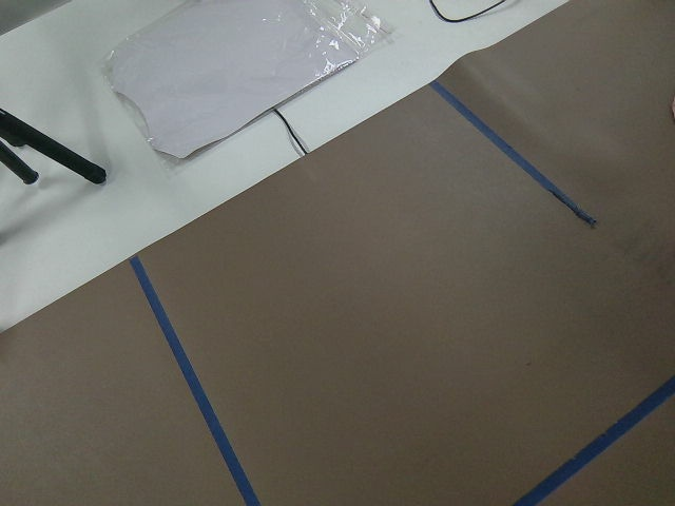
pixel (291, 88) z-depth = 760 mm
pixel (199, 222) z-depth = 538 mm
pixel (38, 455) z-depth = 441 mm
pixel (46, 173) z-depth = 742 mm
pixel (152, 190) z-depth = 704 mm
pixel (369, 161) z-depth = 550 mm
